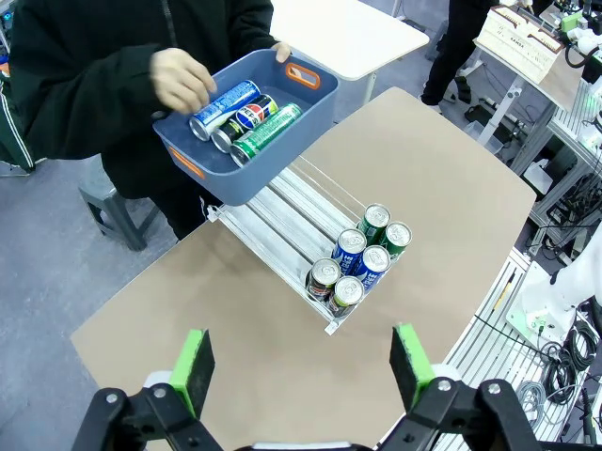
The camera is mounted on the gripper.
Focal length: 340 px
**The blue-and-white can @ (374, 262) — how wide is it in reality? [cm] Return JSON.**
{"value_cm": 4.9}

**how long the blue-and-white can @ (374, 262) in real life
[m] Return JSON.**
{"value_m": 0.071}

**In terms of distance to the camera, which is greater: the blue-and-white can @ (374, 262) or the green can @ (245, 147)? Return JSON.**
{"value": "blue-and-white can"}

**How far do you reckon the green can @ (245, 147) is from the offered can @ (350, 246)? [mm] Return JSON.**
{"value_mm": 250}

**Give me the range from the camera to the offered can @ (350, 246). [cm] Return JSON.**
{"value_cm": 59.8}

